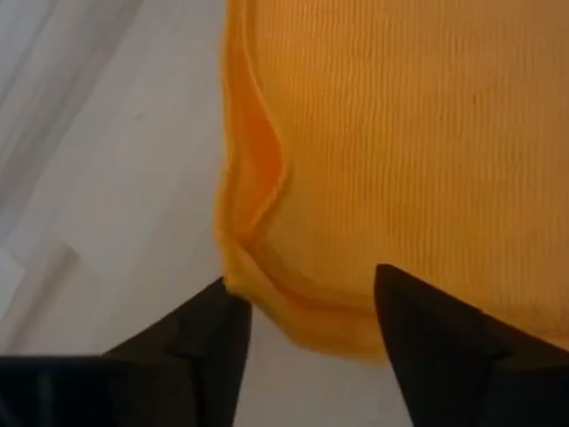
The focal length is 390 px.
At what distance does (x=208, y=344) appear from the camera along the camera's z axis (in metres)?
0.062

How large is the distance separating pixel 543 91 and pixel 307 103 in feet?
0.269

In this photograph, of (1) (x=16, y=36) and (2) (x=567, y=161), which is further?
(1) (x=16, y=36)

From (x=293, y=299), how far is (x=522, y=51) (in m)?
0.119

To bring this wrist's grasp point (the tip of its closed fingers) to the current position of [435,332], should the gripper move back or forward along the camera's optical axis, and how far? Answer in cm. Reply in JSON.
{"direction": "back", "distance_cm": 3.8}

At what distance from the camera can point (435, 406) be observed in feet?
0.238

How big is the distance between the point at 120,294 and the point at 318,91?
0.122 m

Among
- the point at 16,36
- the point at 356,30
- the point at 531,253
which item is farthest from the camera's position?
the point at 16,36

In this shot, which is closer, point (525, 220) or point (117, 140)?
point (525, 220)

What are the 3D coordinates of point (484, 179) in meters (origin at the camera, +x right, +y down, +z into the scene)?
(0.069, -0.012, 0.133)

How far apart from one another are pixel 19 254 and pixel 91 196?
5.0 centimetres

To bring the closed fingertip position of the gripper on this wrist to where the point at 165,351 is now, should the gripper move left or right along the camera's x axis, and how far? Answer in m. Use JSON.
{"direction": "left", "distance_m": 0.029}

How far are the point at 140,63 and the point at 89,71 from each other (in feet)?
0.093

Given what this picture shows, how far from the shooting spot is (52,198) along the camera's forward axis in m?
0.184

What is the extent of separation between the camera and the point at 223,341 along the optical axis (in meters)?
0.072

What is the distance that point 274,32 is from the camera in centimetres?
15.7

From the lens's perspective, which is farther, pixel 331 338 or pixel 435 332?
pixel 331 338

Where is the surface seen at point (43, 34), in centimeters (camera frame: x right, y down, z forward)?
(-12.2, -9.0, 19.3)

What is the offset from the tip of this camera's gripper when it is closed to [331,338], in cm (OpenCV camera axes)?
(0.7, 2.6, 3.2)

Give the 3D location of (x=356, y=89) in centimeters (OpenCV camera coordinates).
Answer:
(2.7, -4.7, 14.7)

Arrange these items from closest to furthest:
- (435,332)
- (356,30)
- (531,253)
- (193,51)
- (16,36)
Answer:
(435,332) < (531,253) < (356,30) < (193,51) < (16,36)

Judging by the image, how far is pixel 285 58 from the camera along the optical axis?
15.5cm

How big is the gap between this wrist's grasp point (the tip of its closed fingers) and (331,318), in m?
0.036

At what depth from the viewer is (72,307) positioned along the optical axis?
0.177m

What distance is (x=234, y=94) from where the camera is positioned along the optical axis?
15.8 cm

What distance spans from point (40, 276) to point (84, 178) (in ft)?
0.172

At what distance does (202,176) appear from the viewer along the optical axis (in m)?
0.164
